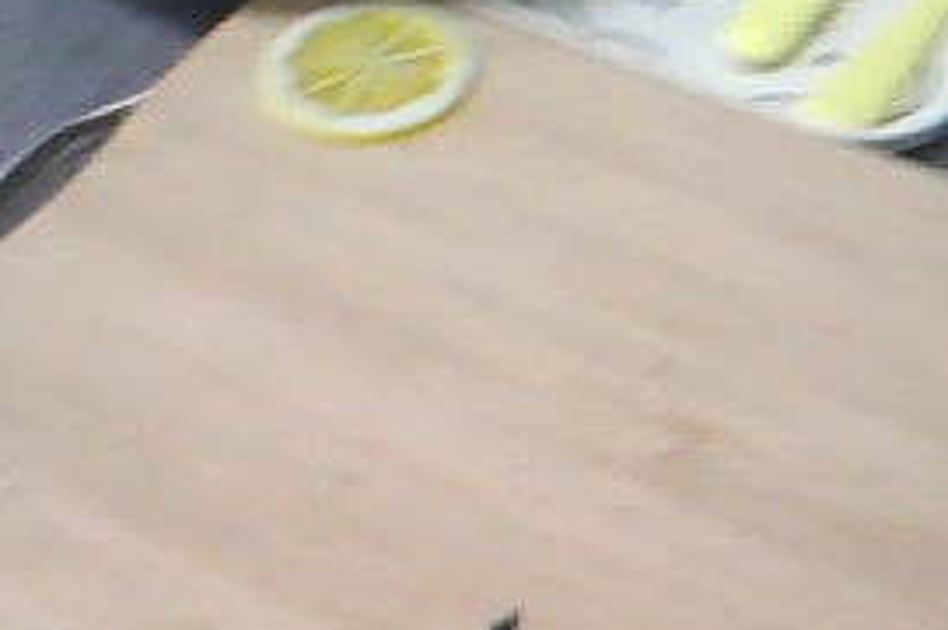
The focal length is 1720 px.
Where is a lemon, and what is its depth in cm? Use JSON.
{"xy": [369, 68], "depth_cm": 48.2}
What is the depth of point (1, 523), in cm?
38.3
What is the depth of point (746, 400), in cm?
40.4
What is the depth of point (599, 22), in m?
0.521
